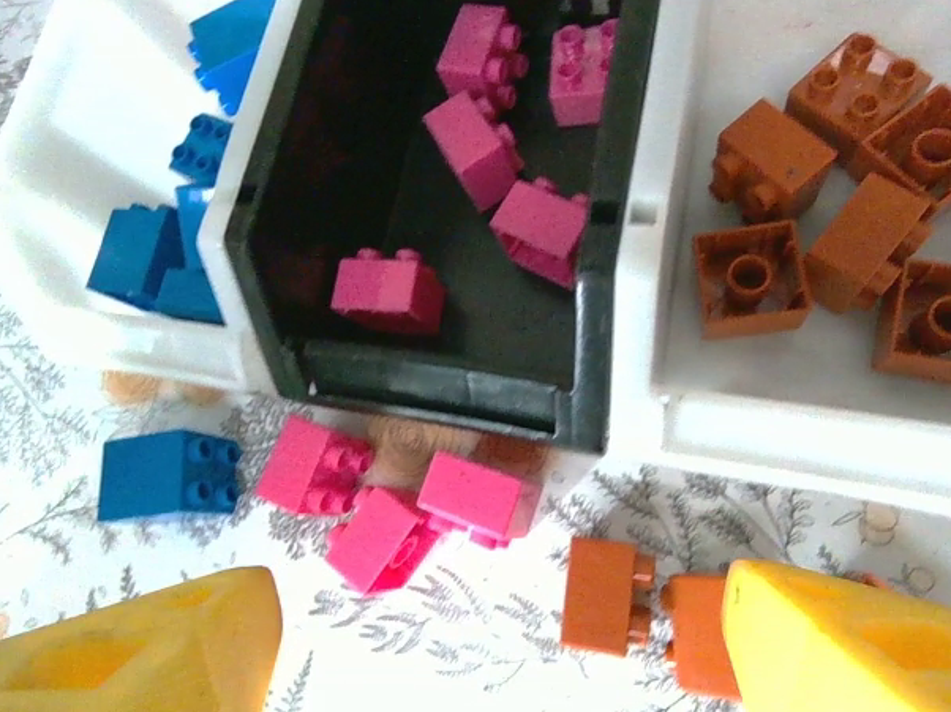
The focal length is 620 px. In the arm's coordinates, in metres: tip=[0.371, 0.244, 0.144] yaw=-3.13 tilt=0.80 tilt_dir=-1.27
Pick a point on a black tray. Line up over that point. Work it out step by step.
Black tray: at (364, 172)
Spot straight below the gripper: (592, 580)
Error right in the picture ≈ -0.078 m
Error up in the picture ≈ 0.153 m
Picture right, in the arm's axes = (cos(yaw), sin(yaw)) = (cos(-3.13), sin(-3.13)) = (-1.000, -0.012)
Picture up, in the arm's axes = (-sin(yaw), cos(yaw)) = (0.012, -1.000)
Move = error right * picture right + error up * picture up = -0.078 * (-1.000, -0.012) + 0.153 * (0.012, -1.000) = (0.080, -0.152) m
New position = tip + move = (0.371, 0.244) + (0.080, -0.152) = (0.451, 0.092) m
Length of the move = sqrt(0.080^2 + (-0.152)^2) = 0.172 m
Lined up to begin with (within 0.02 m)? 0.172 >= 0.02, so no
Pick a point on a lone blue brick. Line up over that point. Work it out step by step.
Lone blue brick: at (166, 472)
Spot straight below the gripper: (592, 580)
Error right in the picture ≈ -0.157 m
Error up in the picture ≈ 0.040 m
Picture right, in the arm's axes = (cos(yaw), sin(yaw)) = (cos(-3.13), sin(-3.13)) = (-1.000, -0.012)
Picture up, in the arm's axes = (-sin(yaw), cos(yaw)) = (0.012, -1.000)
Move = error right * picture right + error up * picture up = -0.157 * (-1.000, -0.012) + 0.040 * (0.012, -1.000) = (0.157, -0.038) m
New position = tip + move = (0.371, 0.244) + (0.157, -0.038) = (0.528, 0.206) m
Length of the move = sqrt(0.157^2 + (-0.038)^2) = 0.162 m
Lined up to begin with (within 0.02 m)? 0.162 >= 0.02, so no
